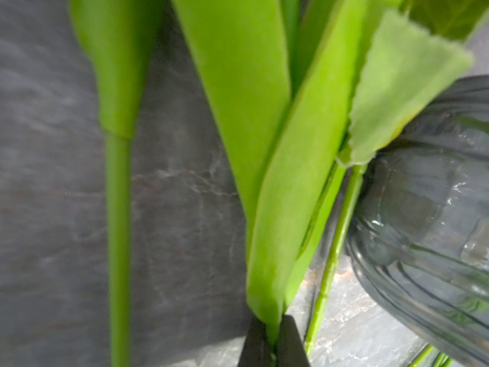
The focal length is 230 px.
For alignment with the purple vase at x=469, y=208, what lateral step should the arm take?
right by 5.8 centimetres
